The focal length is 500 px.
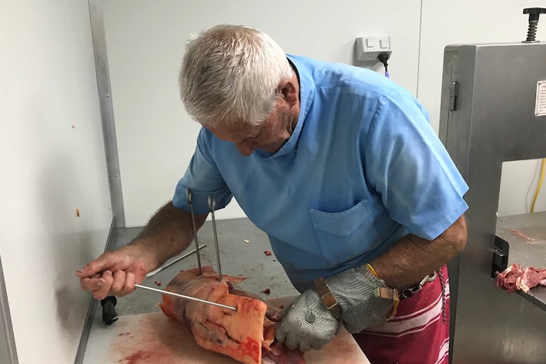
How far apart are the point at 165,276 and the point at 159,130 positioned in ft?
1.99

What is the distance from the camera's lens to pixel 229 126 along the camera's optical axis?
927 mm

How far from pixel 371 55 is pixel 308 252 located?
1.05 meters

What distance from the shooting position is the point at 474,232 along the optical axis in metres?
1.51

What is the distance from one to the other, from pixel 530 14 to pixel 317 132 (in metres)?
0.78

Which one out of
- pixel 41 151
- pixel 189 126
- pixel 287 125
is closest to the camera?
pixel 41 151

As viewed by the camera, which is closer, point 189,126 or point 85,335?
point 85,335

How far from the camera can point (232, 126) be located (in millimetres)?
928

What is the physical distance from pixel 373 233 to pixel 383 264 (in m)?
0.08

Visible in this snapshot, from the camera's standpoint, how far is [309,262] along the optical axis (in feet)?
3.93

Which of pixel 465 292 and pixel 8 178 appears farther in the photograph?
pixel 465 292

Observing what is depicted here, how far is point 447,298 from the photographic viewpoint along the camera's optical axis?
1349 mm

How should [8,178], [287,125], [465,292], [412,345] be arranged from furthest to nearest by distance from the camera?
[465,292]
[412,345]
[287,125]
[8,178]

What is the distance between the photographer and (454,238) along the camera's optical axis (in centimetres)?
106

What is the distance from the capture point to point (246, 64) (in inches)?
34.0

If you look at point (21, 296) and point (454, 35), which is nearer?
point (21, 296)

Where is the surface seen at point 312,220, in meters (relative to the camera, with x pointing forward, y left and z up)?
(1.10, -0.09, -0.08)

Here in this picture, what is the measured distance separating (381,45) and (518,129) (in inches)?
27.6

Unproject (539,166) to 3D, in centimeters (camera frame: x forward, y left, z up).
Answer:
(225, -119, 7)

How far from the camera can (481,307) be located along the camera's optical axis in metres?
1.63

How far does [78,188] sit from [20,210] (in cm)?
43

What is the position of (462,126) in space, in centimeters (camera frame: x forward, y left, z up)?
(143, -54, 16)

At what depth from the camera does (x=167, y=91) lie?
1.86 meters
